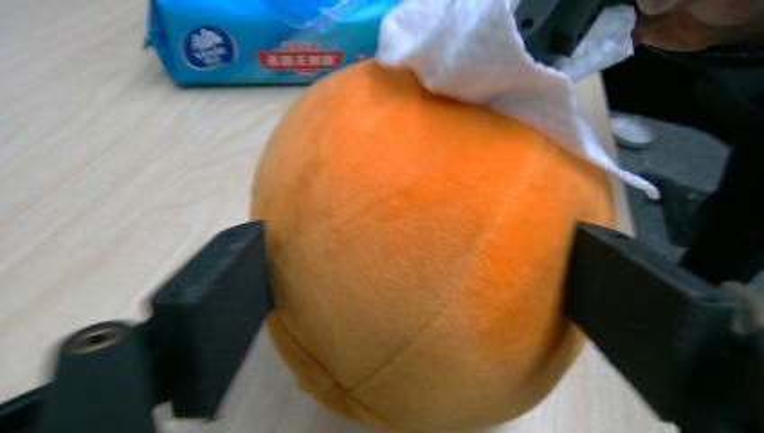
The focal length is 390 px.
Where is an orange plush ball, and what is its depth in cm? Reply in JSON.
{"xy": [422, 201], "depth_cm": 7.8}
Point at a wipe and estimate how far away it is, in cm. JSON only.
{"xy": [447, 38], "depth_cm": 9.3}
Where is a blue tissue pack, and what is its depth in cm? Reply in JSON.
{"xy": [226, 42], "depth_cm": 26.4}
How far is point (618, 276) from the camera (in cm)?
7.5
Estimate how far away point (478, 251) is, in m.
0.088
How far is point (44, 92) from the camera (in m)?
0.268
